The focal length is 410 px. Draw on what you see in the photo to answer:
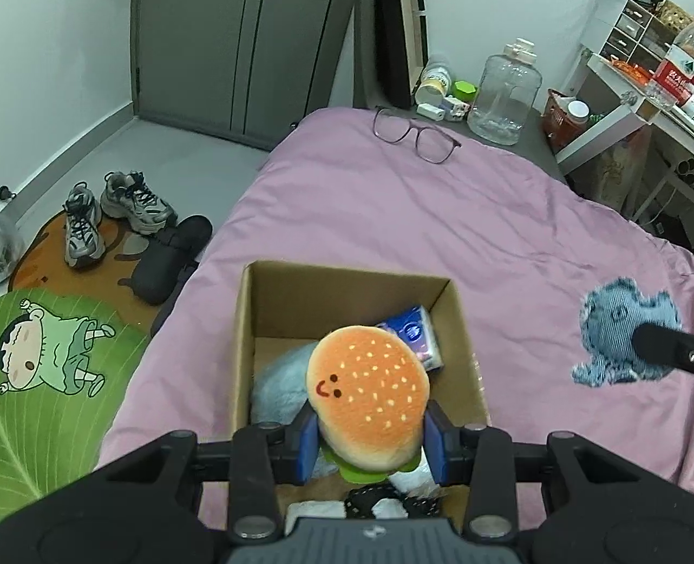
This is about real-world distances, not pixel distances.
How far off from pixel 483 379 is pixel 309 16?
43.41 inches

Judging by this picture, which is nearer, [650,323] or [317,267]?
[650,323]

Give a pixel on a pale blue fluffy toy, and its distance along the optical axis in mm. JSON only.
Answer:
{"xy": [277, 385], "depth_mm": 250}

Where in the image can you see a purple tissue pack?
(416, 334)

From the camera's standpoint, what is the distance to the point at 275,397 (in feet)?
0.804

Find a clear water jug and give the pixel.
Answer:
(505, 96)

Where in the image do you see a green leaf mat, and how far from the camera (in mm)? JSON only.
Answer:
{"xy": [37, 374], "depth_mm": 677}

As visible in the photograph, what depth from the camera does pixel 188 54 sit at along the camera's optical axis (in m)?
1.150

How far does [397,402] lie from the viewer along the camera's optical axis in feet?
0.429

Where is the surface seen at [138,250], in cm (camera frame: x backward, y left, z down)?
(-95.0, 54.3, -8.9)

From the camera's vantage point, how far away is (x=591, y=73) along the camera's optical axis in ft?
2.647

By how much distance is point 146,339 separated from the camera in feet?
2.644

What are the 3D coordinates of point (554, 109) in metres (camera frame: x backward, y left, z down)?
(-0.829, -0.495, -0.434)

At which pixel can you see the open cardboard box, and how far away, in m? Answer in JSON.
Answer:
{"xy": [348, 288], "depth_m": 0.301}

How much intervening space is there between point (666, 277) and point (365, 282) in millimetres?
597

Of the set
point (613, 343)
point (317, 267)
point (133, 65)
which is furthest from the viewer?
point (133, 65)

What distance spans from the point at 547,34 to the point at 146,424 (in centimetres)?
118.3

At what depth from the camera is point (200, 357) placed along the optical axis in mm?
316

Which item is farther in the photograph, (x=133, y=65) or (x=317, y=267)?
(x=133, y=65)

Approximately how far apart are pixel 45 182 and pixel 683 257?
170.9 cm

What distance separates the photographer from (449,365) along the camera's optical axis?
0.937 ft

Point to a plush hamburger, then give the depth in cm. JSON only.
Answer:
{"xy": [370, 393], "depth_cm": 13.2}

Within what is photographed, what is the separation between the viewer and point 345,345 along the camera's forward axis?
143 millimetres
